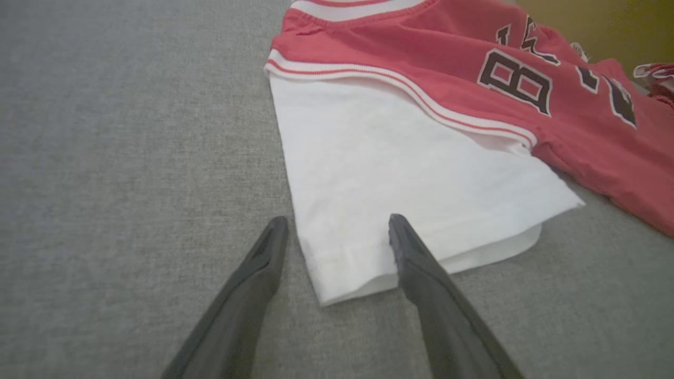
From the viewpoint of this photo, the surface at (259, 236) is ninety-six millimetres away.
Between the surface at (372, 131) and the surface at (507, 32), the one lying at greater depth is the surface at (507, 32).
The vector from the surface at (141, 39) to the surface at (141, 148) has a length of eighty-four millimetres.
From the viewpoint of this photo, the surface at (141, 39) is one hundred thirty-nine millimetres away.
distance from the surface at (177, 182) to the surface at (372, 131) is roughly ninety millimetres
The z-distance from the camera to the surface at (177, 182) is ninety-nine millimetres.
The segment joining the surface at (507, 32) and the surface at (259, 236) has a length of two hundred forty-seven millimetres.
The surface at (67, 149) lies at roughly ninety-five millimetres from the camera.
